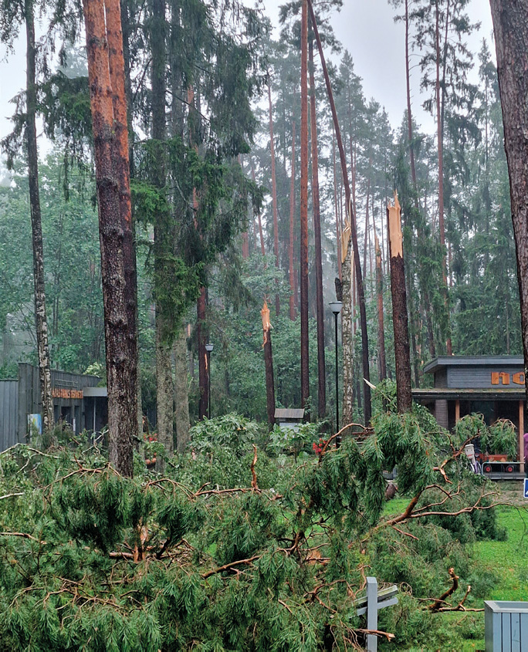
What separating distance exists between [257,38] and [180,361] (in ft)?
30.5

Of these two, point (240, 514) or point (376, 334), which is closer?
point (240, 514)

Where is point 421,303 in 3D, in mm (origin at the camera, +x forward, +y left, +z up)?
(35188, -7875, 1122)

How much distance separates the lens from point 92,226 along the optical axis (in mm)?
35562

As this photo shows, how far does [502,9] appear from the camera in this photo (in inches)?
260

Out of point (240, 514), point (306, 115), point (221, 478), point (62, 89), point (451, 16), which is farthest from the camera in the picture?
point (451, 16)

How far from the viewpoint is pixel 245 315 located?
132ft

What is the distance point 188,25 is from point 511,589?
13.8m

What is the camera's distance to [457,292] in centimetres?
3853

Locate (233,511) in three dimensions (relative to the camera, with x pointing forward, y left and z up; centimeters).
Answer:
(602, 26, -160)

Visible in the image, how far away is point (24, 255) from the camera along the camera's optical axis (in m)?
35.8

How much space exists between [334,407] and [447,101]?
17.0 metres

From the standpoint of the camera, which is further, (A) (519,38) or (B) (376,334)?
(B) (376,334)

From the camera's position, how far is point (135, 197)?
15.5 meters

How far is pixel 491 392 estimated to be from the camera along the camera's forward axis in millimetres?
22484

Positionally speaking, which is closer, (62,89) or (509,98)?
(509,98)

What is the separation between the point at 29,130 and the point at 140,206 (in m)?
4.51

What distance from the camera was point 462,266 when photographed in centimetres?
3709

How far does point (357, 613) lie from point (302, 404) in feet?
68.5

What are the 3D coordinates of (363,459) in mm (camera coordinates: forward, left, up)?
(5820, -822, -1107)

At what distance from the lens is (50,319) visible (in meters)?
37.3

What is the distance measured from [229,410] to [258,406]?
10.5 ft

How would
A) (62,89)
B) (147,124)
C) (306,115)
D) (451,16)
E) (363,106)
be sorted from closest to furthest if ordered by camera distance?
1. (62,89)
2. (147,124)
3. (306,115)
4. (451,16)
5. (363,106)
